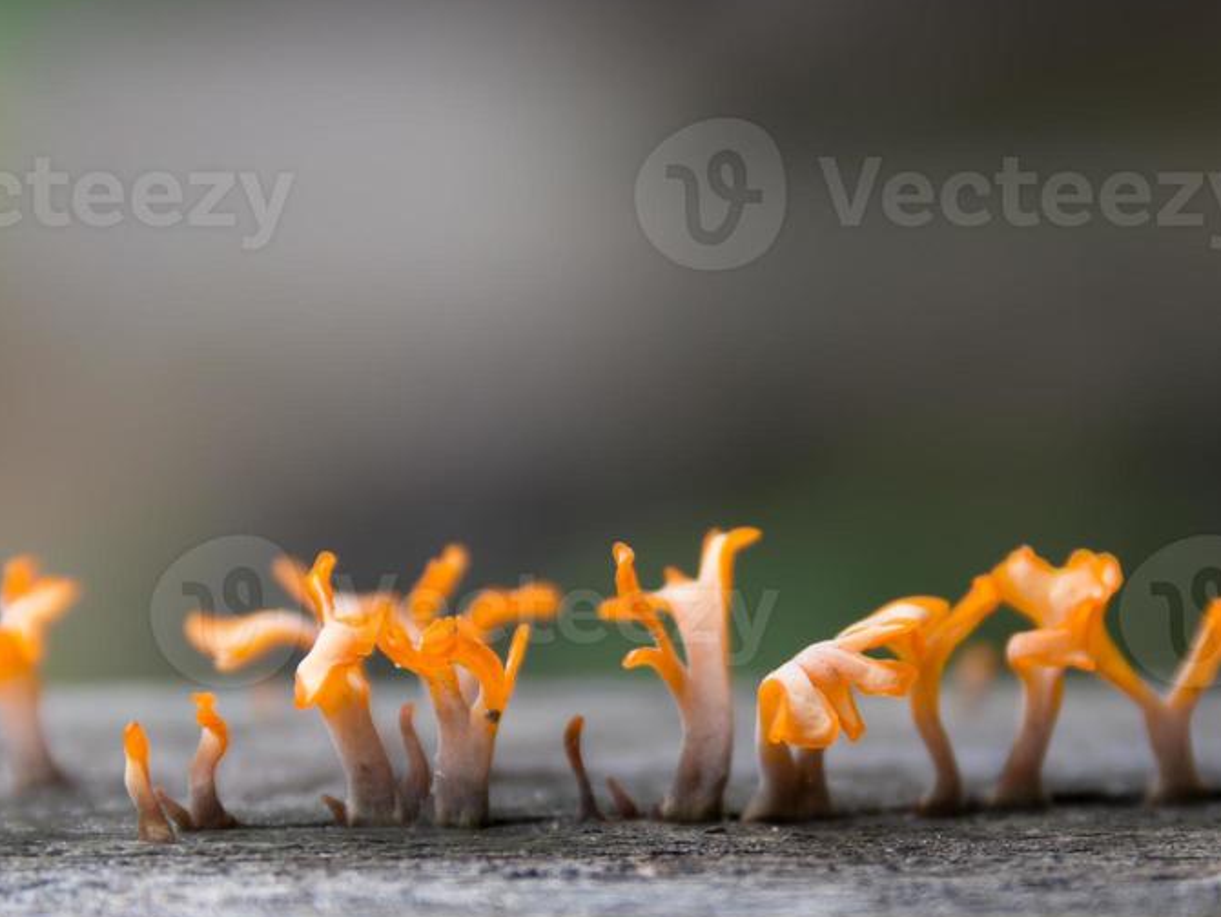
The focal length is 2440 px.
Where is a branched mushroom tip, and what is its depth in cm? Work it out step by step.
Pixel: (689, 664)
Edges: (704, 821), (709, 529)
Size in the image = √((709 − 704)² + (821 − 529)²) = 292 px
Actual size ≈ 1.4 cm
Depth = focal length × actual size / size in the image = 2440 × 1.4 / 292 = 11.7 cm
